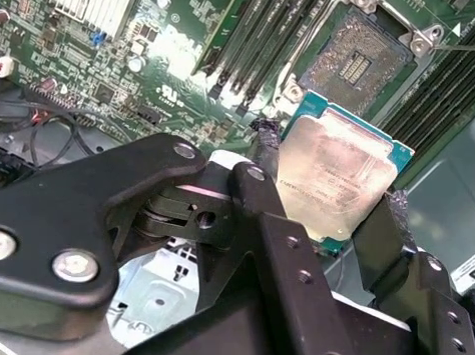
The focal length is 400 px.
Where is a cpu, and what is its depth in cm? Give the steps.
Position in the image: (341, 187)
Edges: (279, 145), (376, 203)
Size in pixels = sqrt((376 - 279)**2 + (203 - 145)**2) = 113 px
Actual size ~ 4.3 cm
Depth = focal length * actual size / size in pixels = 400 * 4.3 / 113 = 15.2 cm
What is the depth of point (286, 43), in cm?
25.2
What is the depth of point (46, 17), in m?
0.25
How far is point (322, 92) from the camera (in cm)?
26.8
